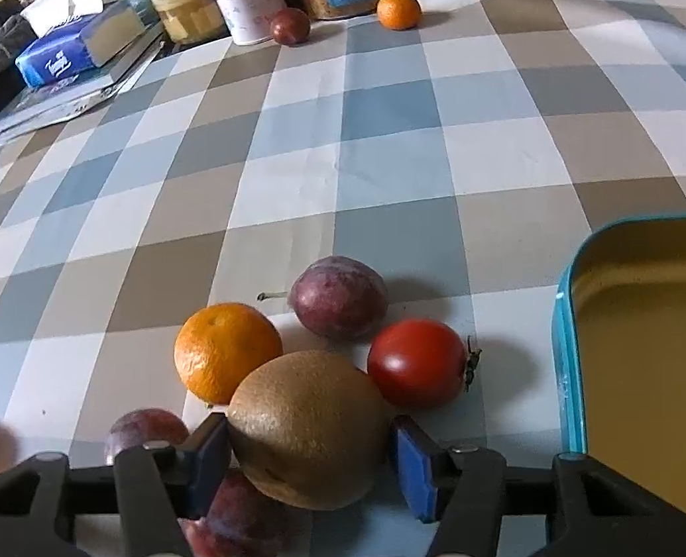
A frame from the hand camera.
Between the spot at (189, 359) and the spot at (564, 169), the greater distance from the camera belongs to the spot at (564, 169).
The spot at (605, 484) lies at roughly 7.5cm from the camera.
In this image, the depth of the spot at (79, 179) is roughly 37.9cm.
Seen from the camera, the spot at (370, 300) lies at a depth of 19.4cm.
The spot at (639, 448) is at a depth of 14.9cm.
